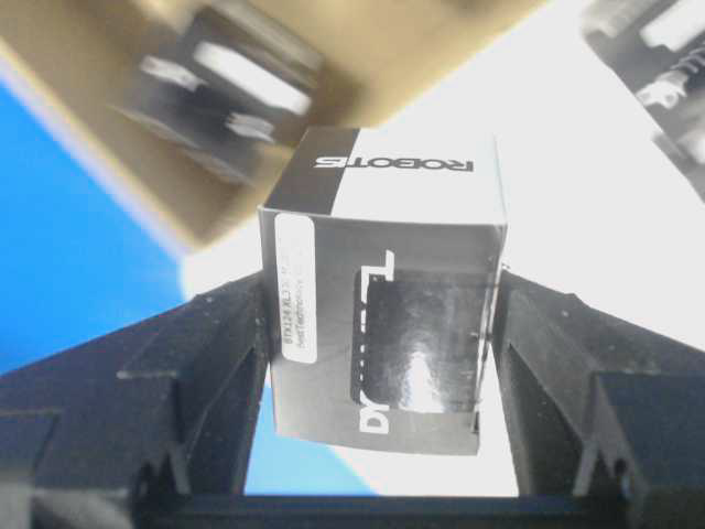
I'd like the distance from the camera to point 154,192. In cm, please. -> 30.2 centimeters
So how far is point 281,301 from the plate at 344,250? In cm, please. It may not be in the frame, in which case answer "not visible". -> not visible
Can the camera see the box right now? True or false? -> true
